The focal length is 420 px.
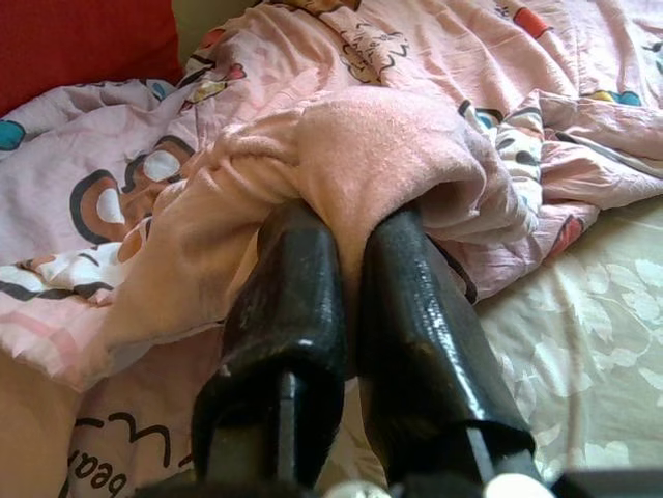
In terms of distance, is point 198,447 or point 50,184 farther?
point 50,184

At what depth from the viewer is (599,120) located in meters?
0.448

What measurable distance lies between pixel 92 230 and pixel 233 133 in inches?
13.55

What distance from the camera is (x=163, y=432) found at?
0.958ft

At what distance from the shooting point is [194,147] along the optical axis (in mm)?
481

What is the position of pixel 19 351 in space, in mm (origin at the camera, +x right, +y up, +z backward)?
(-180, -62, -243)

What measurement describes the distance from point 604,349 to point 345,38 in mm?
505

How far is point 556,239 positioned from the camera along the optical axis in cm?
39.3

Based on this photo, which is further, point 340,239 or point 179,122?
point 179,122

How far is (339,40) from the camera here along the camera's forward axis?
0.603 metres

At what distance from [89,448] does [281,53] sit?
0.526 meters

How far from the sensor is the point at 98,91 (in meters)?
0.533

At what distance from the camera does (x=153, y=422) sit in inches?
11.49

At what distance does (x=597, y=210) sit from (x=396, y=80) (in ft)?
0.906

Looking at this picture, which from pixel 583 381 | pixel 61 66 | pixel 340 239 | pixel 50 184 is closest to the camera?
pixel 340 239

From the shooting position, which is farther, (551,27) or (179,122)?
(551,27)

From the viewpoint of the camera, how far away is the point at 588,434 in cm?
31.4

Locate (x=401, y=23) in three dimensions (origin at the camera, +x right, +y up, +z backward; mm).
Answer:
(113, 339, -632)

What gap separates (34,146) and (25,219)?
0.111 metres

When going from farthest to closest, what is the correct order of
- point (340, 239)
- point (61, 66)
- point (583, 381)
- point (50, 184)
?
1. point (61, 66)
2. point (50, 184)
3. point (583, 381)
4. point (340, 239)

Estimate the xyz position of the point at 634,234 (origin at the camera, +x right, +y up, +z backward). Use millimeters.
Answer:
(319, 10, -427)

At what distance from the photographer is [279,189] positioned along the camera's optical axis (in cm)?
9.1

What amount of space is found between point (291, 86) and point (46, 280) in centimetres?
36.4
